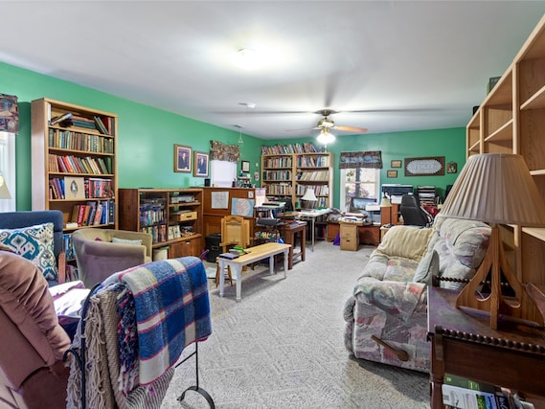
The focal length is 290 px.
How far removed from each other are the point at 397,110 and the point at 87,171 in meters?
4.32

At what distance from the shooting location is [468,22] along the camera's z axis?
2046mm

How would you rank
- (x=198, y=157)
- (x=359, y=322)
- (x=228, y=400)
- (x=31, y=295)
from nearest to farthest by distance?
(x=31, y=295) < (x=228, y=400) < (x=359, y=322) < (x=198, y=157)

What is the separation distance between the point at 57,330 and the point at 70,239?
8.06ft

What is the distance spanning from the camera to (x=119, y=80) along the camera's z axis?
330 cm

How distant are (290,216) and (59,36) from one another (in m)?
4.17

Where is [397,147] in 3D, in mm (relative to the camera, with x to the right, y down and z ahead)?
(2688, -1230, 6168)

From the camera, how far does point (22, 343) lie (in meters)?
1.04

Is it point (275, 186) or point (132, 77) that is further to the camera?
point (275, 186)

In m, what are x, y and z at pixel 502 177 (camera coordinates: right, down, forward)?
(0.85, -0.10, 1.06)

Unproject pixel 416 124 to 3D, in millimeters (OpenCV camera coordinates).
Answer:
(2731, -1510, 5468)

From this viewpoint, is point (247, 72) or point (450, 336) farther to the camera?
point (247, 72)

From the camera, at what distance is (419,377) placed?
1876 millimetres

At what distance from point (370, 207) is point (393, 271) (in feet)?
11.2

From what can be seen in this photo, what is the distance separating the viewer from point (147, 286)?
3.79 feet

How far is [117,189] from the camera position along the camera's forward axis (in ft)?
12.0

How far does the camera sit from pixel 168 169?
470 centimetres

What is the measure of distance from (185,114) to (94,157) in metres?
1.73

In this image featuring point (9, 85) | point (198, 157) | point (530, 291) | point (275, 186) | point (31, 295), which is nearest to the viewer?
point (31, 295)

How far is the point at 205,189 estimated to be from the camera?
16.5 feet

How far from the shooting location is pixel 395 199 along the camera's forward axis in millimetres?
5663

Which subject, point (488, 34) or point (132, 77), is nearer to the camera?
point (488, 34)

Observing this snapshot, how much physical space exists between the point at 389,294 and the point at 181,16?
93.0 inches
